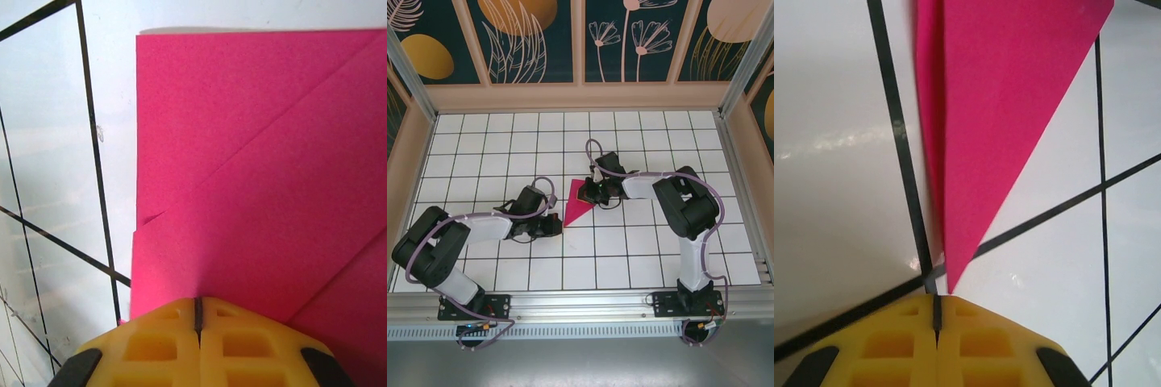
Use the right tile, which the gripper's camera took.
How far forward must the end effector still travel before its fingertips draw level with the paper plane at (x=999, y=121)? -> 3.4 centimetres
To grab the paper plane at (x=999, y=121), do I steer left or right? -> Right
